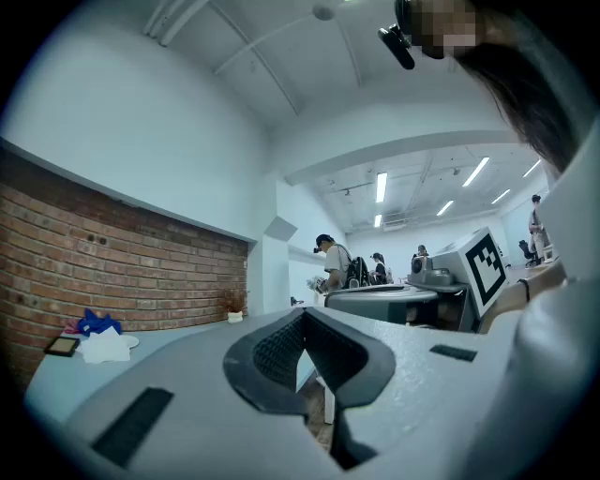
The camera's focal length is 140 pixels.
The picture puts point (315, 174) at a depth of 1.48 m.
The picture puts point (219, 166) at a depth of 0.98 m.
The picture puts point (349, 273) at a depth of 1.19 m.
